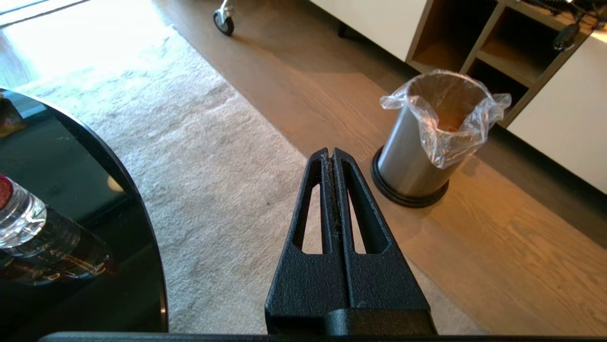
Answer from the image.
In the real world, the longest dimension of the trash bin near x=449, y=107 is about 36.7 cm.
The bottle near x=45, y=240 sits 34.9 cm from the camera.
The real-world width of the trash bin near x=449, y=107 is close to 21.3 cm.
